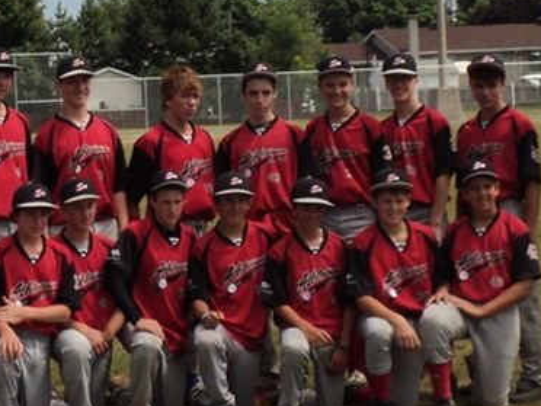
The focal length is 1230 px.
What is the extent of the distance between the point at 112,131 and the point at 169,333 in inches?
47.8

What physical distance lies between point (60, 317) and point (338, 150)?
73.8 inches

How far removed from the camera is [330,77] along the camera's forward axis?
6.86 metres

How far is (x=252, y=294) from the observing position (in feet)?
21.5

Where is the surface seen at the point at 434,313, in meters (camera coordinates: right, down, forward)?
(0.85, 0.57, 6.43)

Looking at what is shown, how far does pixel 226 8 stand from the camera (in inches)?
2746

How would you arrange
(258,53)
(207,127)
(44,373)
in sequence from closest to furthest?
(44,373) < (207,127) < (258,53)

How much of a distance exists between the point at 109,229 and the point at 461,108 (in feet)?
102

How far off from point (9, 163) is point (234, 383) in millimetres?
1674

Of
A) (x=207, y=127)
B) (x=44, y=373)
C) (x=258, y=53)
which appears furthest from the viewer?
(x=258, y=53)

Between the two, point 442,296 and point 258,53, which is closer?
point 442,296

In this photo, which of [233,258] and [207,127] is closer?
[233,258]

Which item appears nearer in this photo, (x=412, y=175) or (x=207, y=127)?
(x=412, y=175)

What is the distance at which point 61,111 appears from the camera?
22.2ft

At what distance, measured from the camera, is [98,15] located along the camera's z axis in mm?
64864

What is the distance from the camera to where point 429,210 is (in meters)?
7.07

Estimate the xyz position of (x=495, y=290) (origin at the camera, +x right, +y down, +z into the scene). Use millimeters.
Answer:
(1214, 471, 6691)

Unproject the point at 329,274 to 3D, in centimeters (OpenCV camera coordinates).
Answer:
(31, 38, 652)

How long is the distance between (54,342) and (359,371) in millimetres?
1814

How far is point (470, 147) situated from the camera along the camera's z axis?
277 inches

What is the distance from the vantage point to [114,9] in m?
72.1

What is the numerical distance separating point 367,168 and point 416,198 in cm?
34

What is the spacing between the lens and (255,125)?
6972 millimetres
